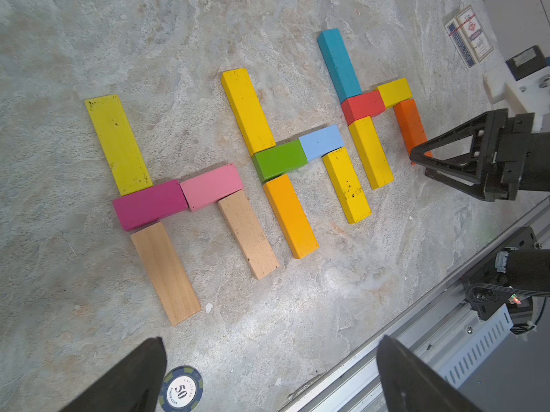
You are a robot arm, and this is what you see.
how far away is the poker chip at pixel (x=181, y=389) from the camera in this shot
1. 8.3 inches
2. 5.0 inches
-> 1
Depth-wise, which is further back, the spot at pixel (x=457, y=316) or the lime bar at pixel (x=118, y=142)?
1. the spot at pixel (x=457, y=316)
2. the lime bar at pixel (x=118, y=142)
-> 1
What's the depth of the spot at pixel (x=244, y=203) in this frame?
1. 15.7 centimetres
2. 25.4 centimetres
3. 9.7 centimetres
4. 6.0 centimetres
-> 2
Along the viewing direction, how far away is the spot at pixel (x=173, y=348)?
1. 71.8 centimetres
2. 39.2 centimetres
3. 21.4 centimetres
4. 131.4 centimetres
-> 3
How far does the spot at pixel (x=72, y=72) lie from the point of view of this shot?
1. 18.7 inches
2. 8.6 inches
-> 2
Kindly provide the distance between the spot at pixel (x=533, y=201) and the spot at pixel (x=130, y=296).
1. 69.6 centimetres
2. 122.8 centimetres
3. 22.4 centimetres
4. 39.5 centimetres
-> 1
